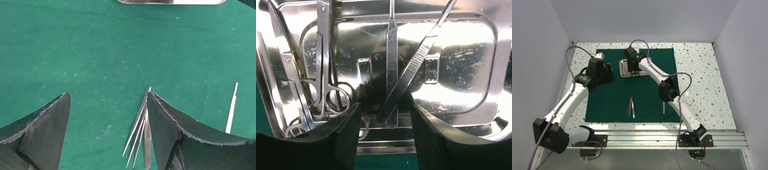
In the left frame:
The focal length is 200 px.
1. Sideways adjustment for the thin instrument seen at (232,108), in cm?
That's 25.1 centimeters right.
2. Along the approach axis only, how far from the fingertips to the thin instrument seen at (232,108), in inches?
Close to 4.7 inches.
